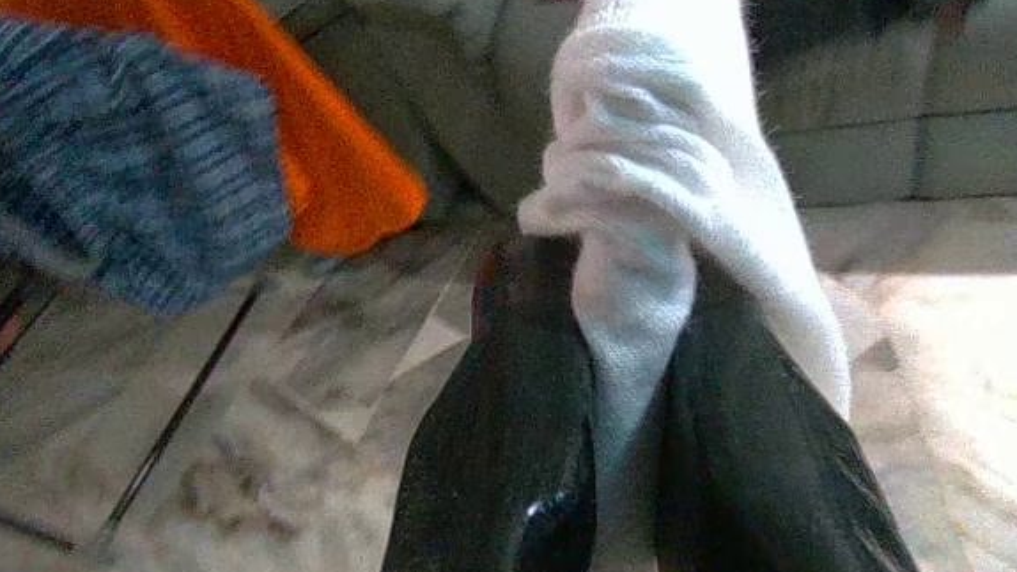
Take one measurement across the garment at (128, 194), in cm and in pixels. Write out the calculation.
Actual size ≈ 29.2 cm
Opposite edges: (117, 296), (147, 37)
Apparent size = √((147 - 117)² + (296 - 37)²) = 261 px
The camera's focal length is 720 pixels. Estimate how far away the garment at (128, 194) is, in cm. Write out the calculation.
Distance = focal length × actual size / apparent size = 720 × 29.2 / 261 = 80.6 cm
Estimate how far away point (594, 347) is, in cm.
6.9
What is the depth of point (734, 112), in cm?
7.6
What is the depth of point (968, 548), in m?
0.778
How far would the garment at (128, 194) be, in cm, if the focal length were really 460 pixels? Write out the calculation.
Distance = focal length × actual size / apparent size = 460 × 29.2 / 261 = 51.5 cm
